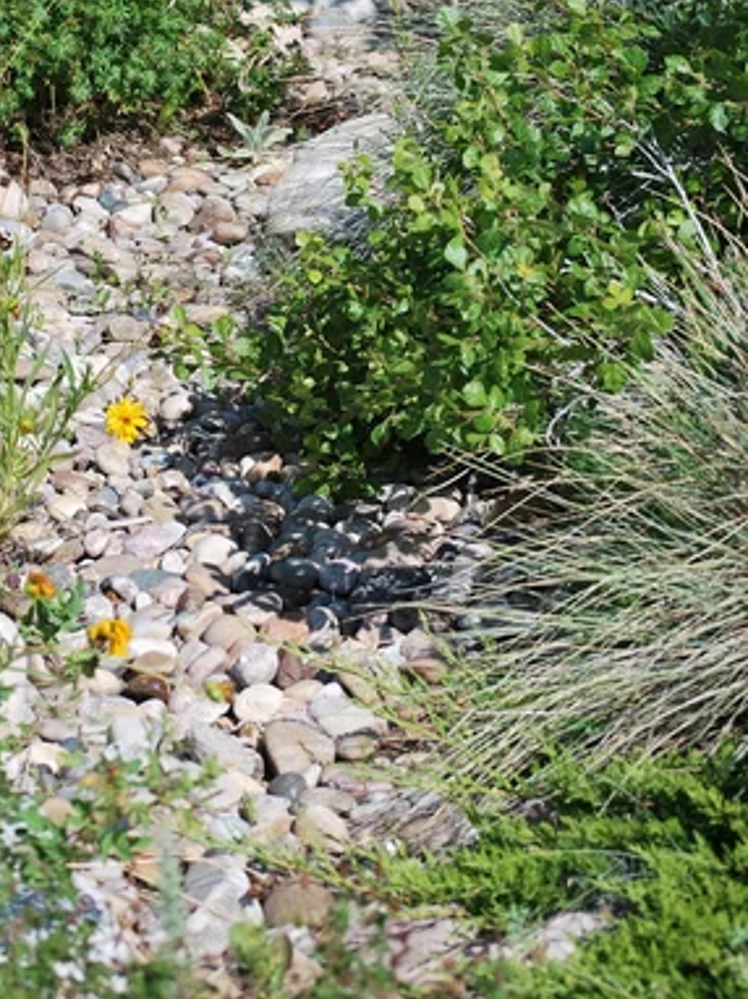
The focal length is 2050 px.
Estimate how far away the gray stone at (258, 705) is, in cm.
332.6
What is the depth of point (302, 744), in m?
3.205
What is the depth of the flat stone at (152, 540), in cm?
379.7
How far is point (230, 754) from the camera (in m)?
3.189
